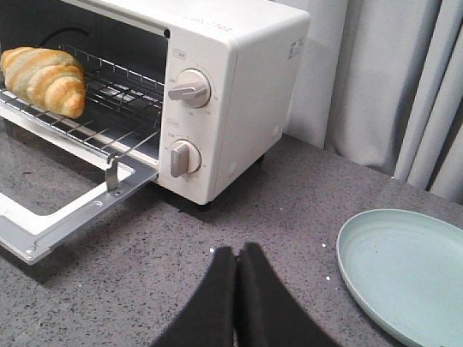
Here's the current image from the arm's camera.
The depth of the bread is 45.8 cm.
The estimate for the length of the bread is 10.7 cm.
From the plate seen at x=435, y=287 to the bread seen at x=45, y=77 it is 47.3 cm.
